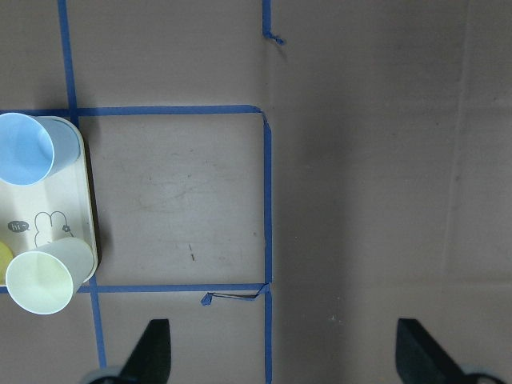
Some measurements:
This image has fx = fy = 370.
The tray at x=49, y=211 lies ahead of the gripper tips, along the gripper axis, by 324 millimetres.
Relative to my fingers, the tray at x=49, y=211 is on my left.
